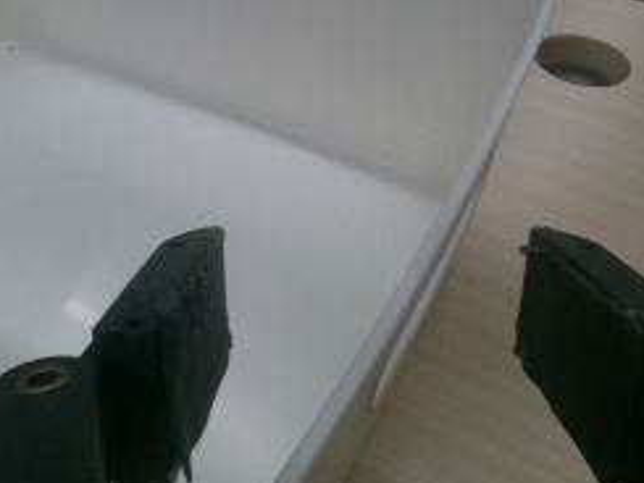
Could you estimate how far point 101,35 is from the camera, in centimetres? Point 101,35 sits about 27.7 cm away.
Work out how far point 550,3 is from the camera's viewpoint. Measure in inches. Maybe 5.8 in.
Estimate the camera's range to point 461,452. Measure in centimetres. About 16.8 cm from the camera.
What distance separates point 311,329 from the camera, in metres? Depth: 0.195 m.
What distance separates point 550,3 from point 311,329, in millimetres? Roughly 122 mm.
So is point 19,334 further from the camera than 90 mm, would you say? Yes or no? yes
